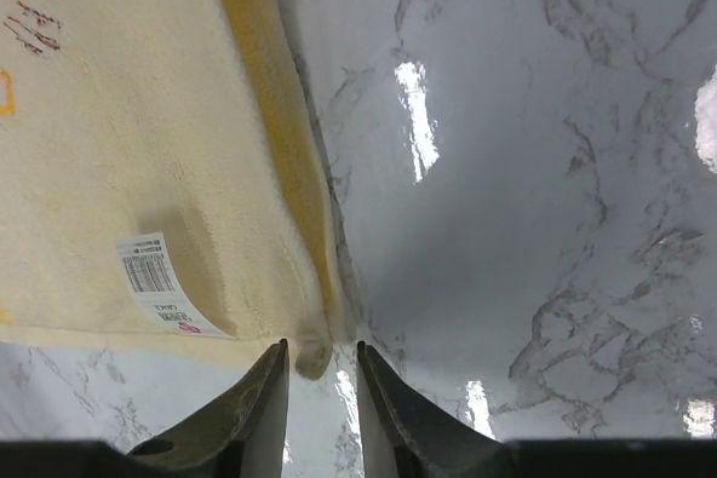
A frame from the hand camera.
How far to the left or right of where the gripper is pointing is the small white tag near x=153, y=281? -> Left: 6.0 centimetres
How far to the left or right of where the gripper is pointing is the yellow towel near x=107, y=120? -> Left: 6.9 centimetres
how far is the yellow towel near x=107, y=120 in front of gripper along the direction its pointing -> ~5.9 centimetres
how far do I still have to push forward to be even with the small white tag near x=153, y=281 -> ~3.0 centimetres
